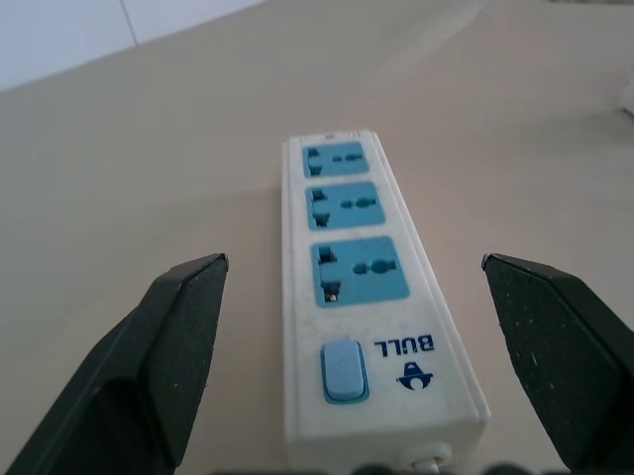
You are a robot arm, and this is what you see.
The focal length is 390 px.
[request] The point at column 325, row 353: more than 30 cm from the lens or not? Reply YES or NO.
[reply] NO
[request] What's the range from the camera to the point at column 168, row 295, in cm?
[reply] 7.2 cm
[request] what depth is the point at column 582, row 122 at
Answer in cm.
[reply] 28.7 cm
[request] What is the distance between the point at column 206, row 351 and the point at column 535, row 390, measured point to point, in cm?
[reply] 7.2 cm
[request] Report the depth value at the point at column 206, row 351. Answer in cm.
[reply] 9.0 cm
